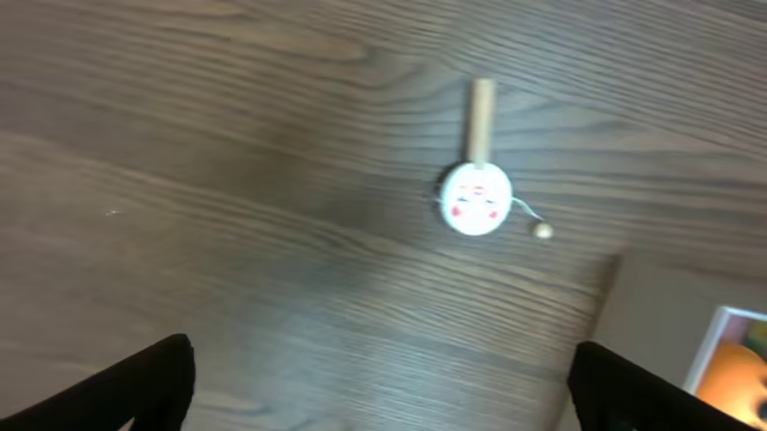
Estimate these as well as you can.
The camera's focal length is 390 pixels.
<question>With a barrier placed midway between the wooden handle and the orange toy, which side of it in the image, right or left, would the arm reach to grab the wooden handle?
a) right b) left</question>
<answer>b) left</answer>
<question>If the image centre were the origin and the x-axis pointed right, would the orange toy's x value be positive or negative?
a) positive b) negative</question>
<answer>a) positive</answer>
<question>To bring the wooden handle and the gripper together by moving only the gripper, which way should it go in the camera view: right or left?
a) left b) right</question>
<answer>b) right</answer>
